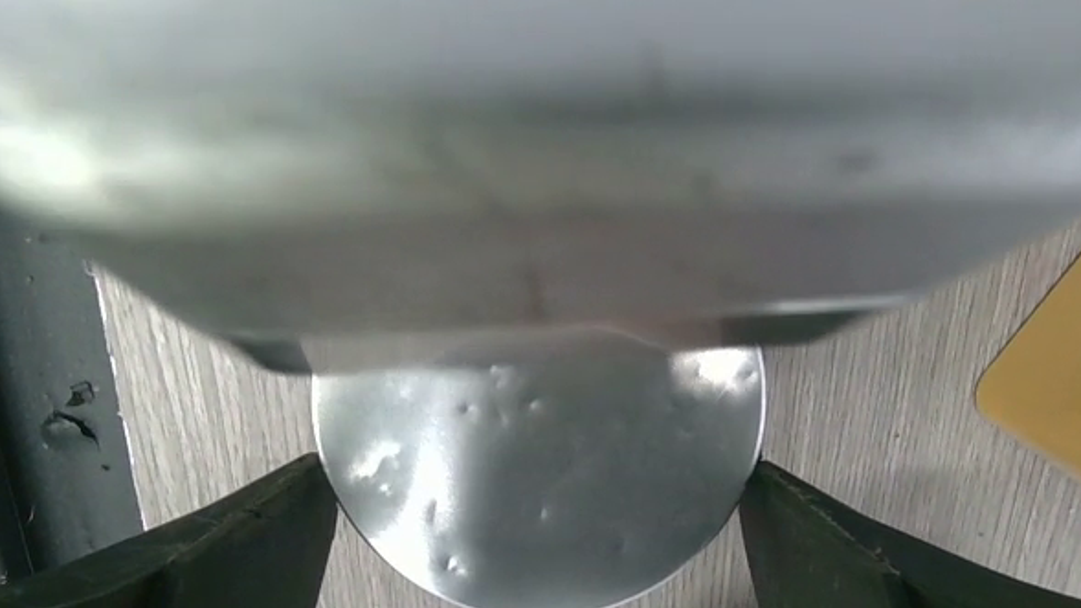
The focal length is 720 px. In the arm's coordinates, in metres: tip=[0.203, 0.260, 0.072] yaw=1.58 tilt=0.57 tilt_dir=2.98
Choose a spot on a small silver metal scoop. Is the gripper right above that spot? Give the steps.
Small silver metal scoop: at (544, 484)
Where the gripper would land: (536, 477)
Gap right in the picture ~ 0.001 m
Gap up in the picture ~ 0.006 m
Picture right, in the arm's axes = (cos(yaw), sin(yaw)) = (cos(1.58), sin(1.58)) = (-0.009, 1.000)
Picture up, in the arm's axes = (-sin(yaw), cos(yaw)) = (-1.000, -0.009)
Move = gap right * picture right + gap up * picture up = 0.001 * (-0.009, 1.000) + 0.006 * (-1.000, -0.009) = (-0.006, 0.001) m
New position = tip + move = (0.203, 0.260) + (-0.006, 0.001) = (0.197, 0.261) m
Length of the move = sqrt((-0.006)**2 + 0.001**2) = 0.006 m
Lined up (within 0.02 m)? 0.006 < 0.02, so yes
